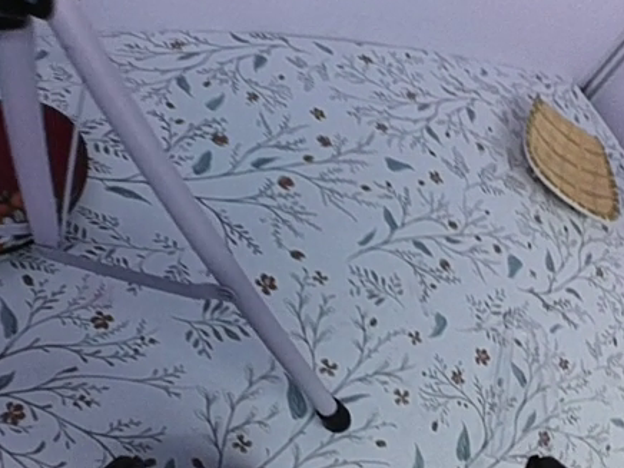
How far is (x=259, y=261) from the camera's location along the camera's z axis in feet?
1.26

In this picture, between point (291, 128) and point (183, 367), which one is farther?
point (291, 128)

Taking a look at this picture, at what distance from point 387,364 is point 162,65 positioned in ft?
1.20

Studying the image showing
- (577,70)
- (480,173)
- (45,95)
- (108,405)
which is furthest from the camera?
(577,70)

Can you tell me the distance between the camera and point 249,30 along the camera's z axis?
1.792ft

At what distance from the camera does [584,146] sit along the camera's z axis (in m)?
0.64

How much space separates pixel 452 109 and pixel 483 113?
5.3cm

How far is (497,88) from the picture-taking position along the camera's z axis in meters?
0.68

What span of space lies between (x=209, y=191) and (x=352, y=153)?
6.19 inches

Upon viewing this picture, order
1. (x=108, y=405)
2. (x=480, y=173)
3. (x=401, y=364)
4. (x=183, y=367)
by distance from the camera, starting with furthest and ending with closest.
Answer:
(x=480, y=173) → (x=401, y=364) → (x=183, y=367) → (x=108, y=405)

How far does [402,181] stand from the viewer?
19.22 inches

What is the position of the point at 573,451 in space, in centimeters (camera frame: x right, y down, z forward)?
(23.9, 20.0, 37.3)

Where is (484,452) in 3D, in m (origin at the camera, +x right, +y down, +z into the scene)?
(0.138, 0.177, 0.349)

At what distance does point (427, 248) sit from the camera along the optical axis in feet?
1.47

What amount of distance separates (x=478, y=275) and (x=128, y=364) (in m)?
0.33

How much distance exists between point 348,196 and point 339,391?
185 millimetres

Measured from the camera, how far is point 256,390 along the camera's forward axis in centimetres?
32.5

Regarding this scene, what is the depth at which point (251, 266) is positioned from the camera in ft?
1.24

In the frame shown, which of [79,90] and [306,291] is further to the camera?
[79,90]

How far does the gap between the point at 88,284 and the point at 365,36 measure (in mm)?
472

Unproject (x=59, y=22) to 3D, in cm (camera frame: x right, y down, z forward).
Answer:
(-8.7, -7.2, 14.1)

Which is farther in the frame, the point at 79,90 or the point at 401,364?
the point at 79,90

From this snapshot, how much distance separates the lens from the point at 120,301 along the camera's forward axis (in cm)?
32.8
